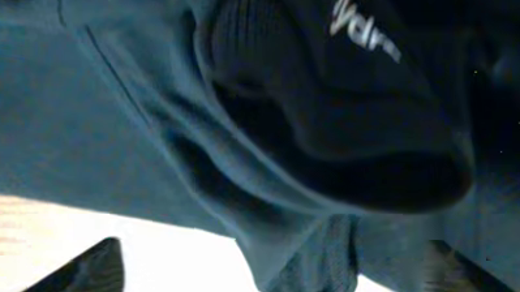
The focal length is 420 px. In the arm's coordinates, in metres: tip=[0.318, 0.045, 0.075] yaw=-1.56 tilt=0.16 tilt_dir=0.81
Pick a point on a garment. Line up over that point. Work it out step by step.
Garment: pixel (41, 95)
Spot straight below the gripper: (298, 138)
Gap right in the image ≈ -0.113 m
Gap up in the image ≈ 0.014 m
Image right, in the arm's axes = (cos(yaw), sin(yaw)) = (cos(-1.56), sin(-1.56)) = (0.011, -1.000)
Image up, in the arm's axes = (-sin(yaw), cos(yaw)) = (1.000, 0.011)
Move = gap right × image right + gap up × image up = -0.113 × (0.011, -1.000) + 0.014 × (1.000, 0.011) = (0.013, 0.113) m
Target = tip + move = (0.318, 0.045) + (0.013, 0.113) = (0.331, 0.158) m
Length of the move = √(0.013² + 0.113²) = 0.114 m
Lined up before moving (within 0.02 m)? 0.114 ≥ 0.02, so no
